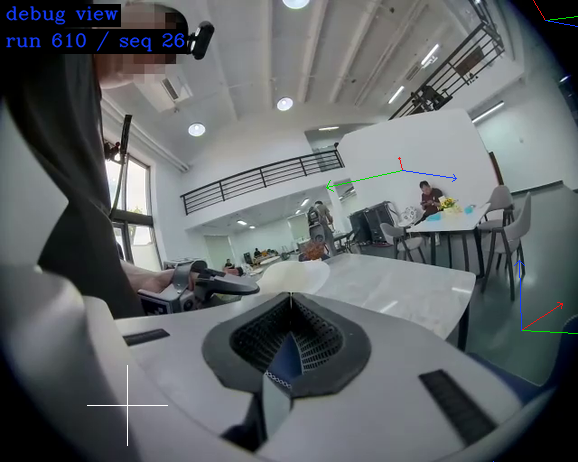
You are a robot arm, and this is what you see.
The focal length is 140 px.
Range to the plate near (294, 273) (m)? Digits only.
0.22
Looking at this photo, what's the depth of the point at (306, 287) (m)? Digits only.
0.20
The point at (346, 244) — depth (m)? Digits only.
3.30
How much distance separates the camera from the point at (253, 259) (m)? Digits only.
8.07
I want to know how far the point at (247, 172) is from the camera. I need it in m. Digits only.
4.47
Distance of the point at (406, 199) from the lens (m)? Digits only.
2.62
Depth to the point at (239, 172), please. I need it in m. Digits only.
4.46
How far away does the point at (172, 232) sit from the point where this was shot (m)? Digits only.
3.33
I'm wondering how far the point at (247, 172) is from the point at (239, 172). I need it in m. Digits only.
0.30
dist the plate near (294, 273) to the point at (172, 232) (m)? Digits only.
4.74
